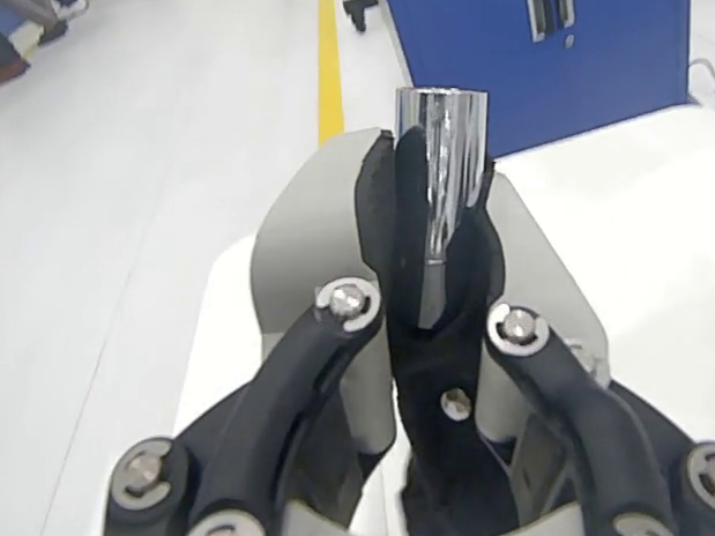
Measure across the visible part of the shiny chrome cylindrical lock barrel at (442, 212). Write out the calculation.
Real size ≈ 4.6 cm
Edge pixels: (442, 88), (442, 313)
Size in pixels = 313 − 88 = 225 px
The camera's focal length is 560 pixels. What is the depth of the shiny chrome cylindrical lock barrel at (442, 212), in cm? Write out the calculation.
Distance = focal length × real size ÷ size in pixels = 560 × 4.6 ÷ 225 = 11.4 cm
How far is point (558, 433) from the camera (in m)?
0.076
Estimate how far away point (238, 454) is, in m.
0.069
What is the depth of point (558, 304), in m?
0.095
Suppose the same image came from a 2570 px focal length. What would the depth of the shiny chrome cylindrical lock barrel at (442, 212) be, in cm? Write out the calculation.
Distance = focal length × real size ÷ size in pixels = 2570 × 4.6 ÷ 225 = 52.5 cm
